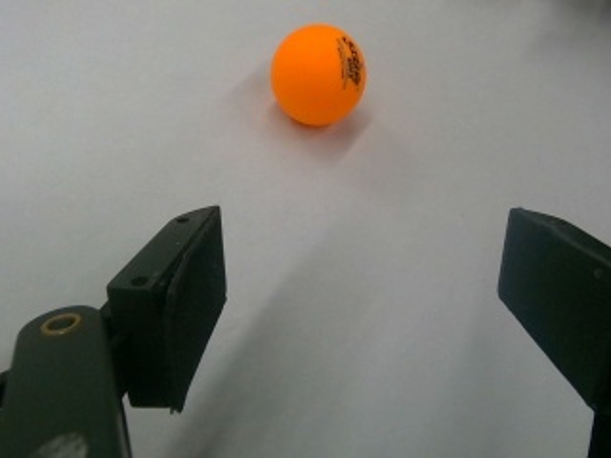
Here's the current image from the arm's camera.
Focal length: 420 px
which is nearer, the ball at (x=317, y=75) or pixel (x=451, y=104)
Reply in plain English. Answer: Of the ball at (x=317, y=75) and pixel (x=451, y=104), the shallower in depth is the ball at (x=317, y=75).
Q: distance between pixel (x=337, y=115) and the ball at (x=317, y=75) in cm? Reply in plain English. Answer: The estimated distance from the ball at (x=317, y=75) to pixel (x=337, y=115) is 2 cm.
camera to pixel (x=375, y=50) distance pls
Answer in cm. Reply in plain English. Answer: In camera coordinates, pixel (x=375, y=50) has a depth of 22 cm.
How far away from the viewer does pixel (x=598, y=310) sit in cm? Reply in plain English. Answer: From the lens, pixel (x=598, y=310) is about 7 cm away.
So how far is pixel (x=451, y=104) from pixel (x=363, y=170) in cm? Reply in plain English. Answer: A string stretched from pixel (x=451, y=104) to pixel (x=363, y=170) would measure 7 cm.
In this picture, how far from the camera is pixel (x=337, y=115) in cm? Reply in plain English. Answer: Pixel (x=337, y=115) lies at roughly 17 cm from the camera.
